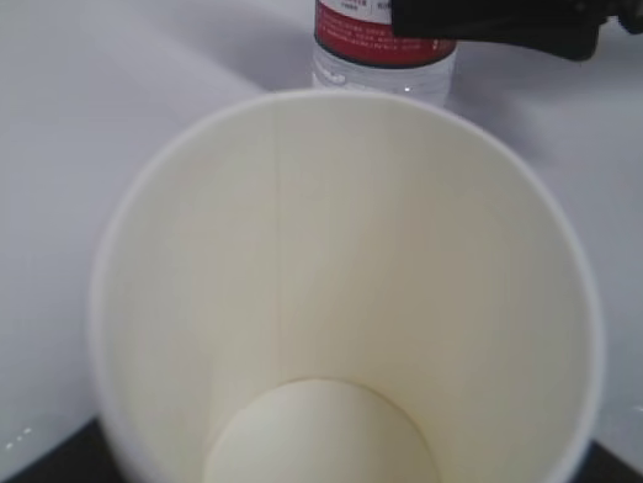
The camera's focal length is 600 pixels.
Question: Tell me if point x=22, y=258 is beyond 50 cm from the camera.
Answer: Nope

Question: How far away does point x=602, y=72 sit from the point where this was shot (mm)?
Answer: 323 mm

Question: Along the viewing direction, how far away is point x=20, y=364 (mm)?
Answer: 172 mm

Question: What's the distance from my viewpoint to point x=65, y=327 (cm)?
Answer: 18.2 cm

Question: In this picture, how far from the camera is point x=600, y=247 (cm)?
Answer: 21.7 cm

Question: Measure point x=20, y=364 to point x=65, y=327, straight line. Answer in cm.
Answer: 1.6 cm

